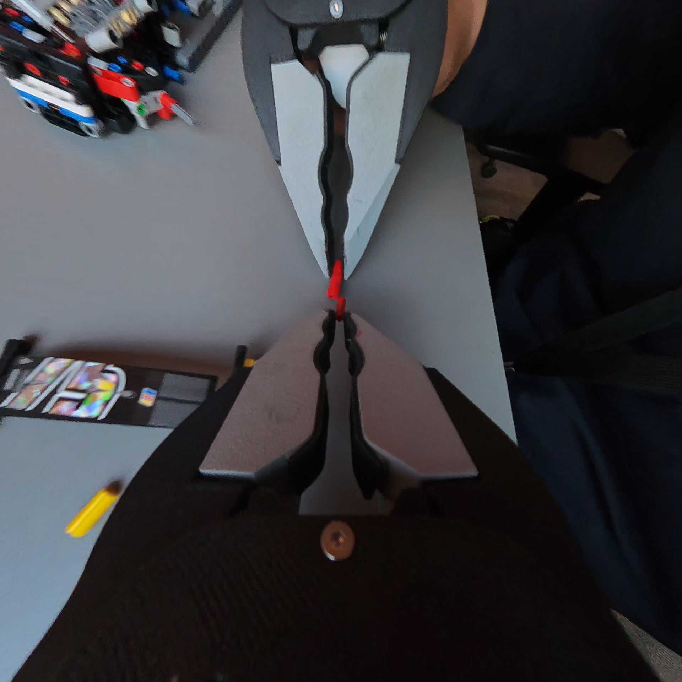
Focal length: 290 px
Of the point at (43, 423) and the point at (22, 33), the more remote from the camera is the point at (22, 33).
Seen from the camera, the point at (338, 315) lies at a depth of 5.7 inches.
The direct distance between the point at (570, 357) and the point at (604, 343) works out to 0.7 inches.
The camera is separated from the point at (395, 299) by 7.4 inches.
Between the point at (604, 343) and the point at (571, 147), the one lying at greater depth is the point at (571, 147).
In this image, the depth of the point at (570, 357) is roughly 7.2 inches.
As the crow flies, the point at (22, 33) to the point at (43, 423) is 8.0 inches.
